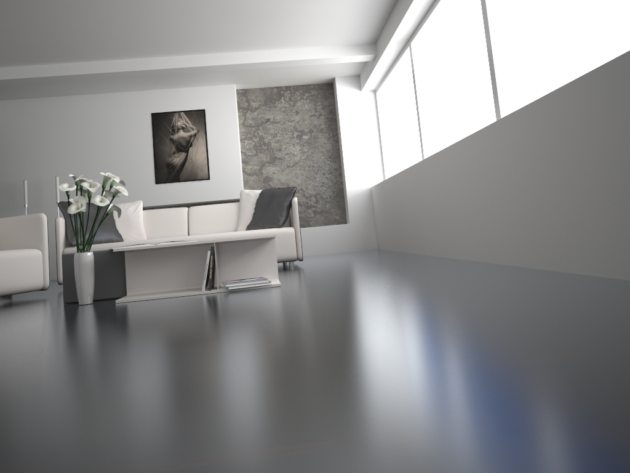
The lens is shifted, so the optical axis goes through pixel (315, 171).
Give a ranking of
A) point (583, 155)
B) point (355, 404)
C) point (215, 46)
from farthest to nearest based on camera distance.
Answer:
1. point (215, 46)
2. point (583, 155)
3. point (355, 404)

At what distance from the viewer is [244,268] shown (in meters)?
3.54

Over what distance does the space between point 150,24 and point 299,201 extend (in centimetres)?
341

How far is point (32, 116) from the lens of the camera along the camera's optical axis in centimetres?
747

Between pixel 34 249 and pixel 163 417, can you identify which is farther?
pixel 34 249

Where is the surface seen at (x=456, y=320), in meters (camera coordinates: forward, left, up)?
(1.63, -0.43, -0.45)

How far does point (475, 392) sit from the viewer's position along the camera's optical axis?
94 centimetres

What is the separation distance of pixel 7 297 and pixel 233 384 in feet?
12.1

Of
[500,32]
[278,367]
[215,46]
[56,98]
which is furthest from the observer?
[56,98]

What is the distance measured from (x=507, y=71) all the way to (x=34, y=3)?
13.0 ft

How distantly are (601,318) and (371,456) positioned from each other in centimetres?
103

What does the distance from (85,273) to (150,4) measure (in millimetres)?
2727

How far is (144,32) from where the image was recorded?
558 centimetres

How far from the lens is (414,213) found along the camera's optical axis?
5394 millimetres

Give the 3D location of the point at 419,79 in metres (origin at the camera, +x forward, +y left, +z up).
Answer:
(5.72, -1.10, 0.97)

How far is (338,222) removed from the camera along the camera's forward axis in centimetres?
786

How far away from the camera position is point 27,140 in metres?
7.42

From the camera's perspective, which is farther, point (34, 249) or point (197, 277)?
point (34, 249)

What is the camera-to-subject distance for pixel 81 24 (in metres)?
5.25

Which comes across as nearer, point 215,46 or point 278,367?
point 278,367

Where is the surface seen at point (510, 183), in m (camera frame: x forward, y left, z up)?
(3.15, -1.14, -0.07)

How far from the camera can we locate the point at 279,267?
5.29 meters

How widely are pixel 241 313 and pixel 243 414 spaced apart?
4.35ft
